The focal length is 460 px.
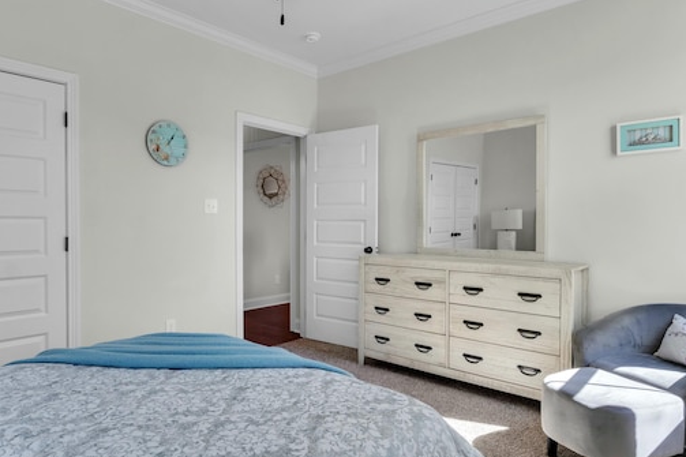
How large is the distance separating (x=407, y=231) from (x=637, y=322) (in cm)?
187

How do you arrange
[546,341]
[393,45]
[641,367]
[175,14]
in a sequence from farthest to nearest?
[393,45]
[175,14]
[546,341]
[641,367]

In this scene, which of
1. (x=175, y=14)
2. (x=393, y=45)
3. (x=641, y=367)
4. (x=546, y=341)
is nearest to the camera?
(x=641, y=367)

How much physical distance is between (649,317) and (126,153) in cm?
351

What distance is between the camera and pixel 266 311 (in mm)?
6178

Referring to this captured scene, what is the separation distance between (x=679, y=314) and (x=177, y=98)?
3.61 meters

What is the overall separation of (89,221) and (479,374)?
9.30 feet

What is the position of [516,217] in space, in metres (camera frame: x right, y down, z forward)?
(1.27, -0.08, 3.45)

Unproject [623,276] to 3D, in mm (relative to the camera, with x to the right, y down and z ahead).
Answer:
(1789, 308, 3002)

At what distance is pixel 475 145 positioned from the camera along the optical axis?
12.0ft

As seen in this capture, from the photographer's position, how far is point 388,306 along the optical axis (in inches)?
144

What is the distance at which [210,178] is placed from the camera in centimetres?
379

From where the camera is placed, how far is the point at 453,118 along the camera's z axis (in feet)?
12.5

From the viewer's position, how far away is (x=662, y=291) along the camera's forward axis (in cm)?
287

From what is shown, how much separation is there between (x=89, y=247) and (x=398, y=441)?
2.64m

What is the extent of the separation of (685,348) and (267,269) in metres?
5.10

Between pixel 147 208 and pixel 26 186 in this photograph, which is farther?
pixel 147 208

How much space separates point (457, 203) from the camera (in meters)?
3.75

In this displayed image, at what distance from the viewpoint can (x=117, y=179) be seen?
3199mm

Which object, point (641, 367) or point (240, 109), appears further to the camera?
point (240, 109)

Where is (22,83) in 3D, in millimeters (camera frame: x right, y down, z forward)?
(-1948, -876, 2758)

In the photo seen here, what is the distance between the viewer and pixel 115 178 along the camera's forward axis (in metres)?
3.18
